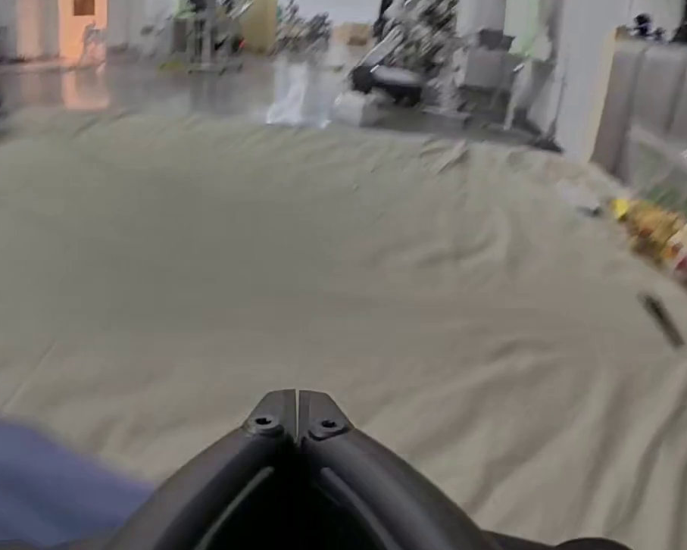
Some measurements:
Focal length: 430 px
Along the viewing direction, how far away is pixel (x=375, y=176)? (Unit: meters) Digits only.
0.734
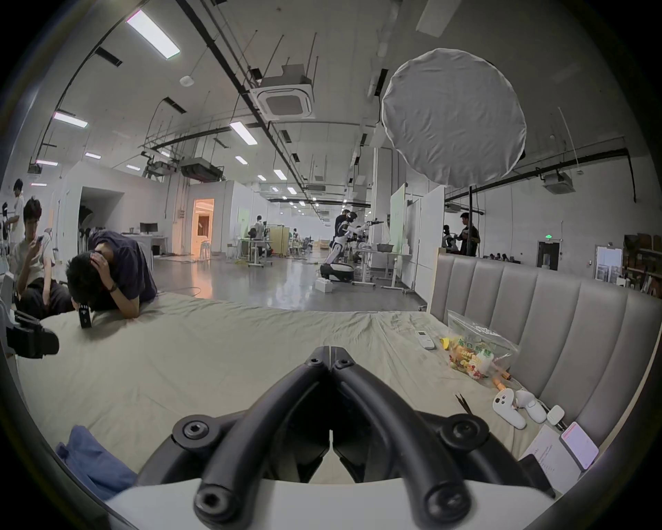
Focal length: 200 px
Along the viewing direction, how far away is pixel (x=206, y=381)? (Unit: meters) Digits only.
0.384
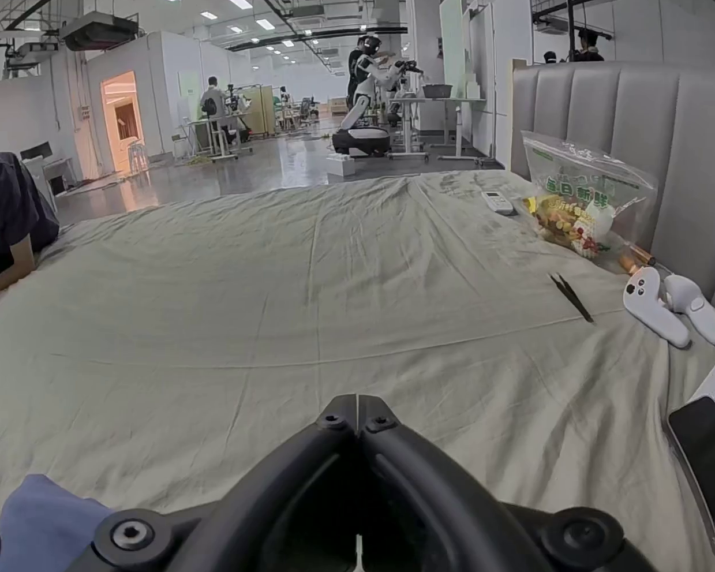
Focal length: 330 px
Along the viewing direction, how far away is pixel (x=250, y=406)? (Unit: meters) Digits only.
0.298
